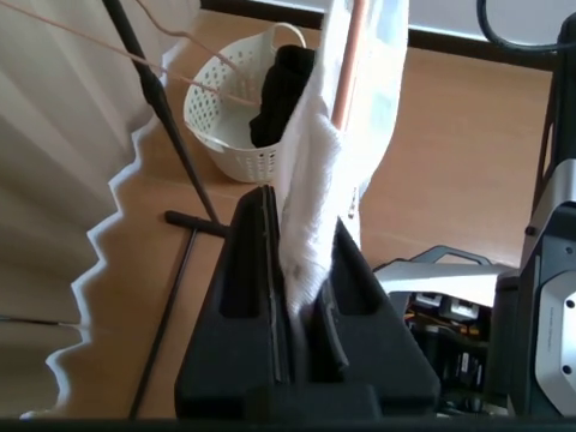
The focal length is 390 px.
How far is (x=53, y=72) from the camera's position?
846 millimetres

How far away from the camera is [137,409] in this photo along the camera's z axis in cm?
113.7

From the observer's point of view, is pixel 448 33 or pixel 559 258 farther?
pixel 448 33

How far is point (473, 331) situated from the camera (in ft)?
3.577

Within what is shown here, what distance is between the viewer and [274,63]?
1.276 m

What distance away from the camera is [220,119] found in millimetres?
1389

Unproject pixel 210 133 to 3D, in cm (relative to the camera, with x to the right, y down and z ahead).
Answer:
(-28.2, -29.7, 139.4)

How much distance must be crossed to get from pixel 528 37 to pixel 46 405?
81.54 inches

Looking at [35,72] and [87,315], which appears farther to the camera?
[87,315]

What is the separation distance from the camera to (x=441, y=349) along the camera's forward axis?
105.2 cm

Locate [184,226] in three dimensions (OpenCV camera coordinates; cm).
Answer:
(-36.4, 3.6, 133.9)

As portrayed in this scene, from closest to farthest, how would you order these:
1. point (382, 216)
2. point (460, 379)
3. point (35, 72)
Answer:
point (35, 72)
point (460, 379)
point (382, 216)

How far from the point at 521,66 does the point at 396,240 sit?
2.882 feet

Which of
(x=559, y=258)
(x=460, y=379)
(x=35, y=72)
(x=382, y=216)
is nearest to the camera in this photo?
(x=559, y=258)

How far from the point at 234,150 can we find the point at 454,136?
84.9 centimetres

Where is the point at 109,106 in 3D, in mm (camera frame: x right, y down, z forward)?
(-540, -333, 1136)

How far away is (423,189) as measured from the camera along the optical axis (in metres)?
1.426

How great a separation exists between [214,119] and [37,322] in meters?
0.846

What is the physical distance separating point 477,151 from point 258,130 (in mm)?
794

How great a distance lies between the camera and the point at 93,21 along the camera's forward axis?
0.945m

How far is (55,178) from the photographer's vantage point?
3.099ft

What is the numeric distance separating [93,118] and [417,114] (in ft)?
3.758
